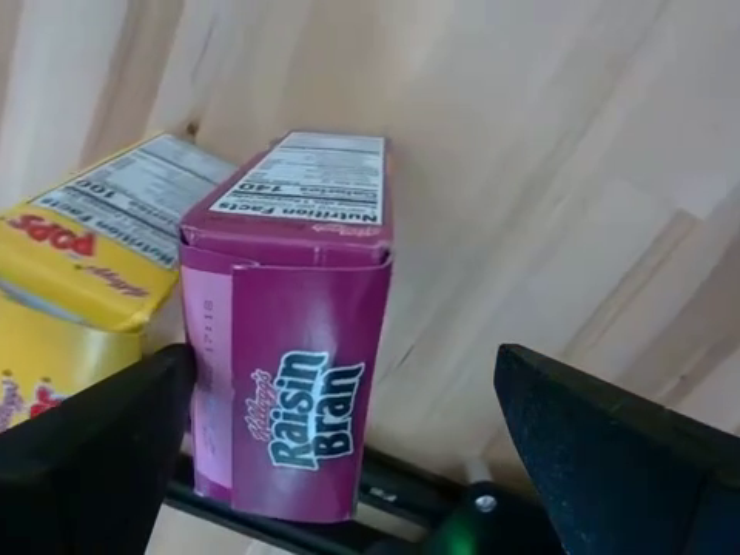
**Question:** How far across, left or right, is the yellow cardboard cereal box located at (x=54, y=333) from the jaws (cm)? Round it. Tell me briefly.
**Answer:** Looks like 6 cm to the left.

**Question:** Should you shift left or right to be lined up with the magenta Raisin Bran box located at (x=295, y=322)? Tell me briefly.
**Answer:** Left, no doubt.

